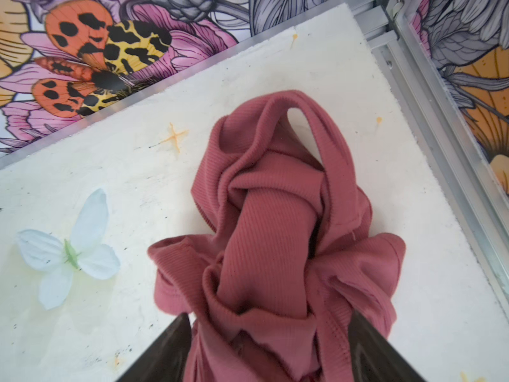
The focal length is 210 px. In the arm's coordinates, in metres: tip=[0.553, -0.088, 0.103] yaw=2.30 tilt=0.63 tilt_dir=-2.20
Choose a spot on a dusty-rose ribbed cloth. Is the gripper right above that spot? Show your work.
Dusty-rose ribbed cloth: pixel (282, 327)
Where the gripper would land: (268, 320)
Error right in the picture ≈ 0.007 m
Error up in the picture ≈ -0.004 m
Picture right, in the arm's axes = (cos(yaw), sin(yaw)) = (cos(2.30), sin(2.30)) = (-0.666, 0.746)
Picture up, in the arm's axes = (-sin(yaw), cos(yaw)) = (-0.746, -0.666)
Move = error right × picture right + error up × picture up = 0.007 × (-0.666, 0.746) + (-0.004) × (-0.746, -0.666) = (-0.002, 0.008) m
New position = tip + move = (0.553, -0.088) + (-0.002, 0.008) = (0.551, -0.080) m
Distance to move = √((-0.002)² + 0.008²) = 0.008 m
Lined up (within 0.02 m)? 0.008 < 0.02, so yes
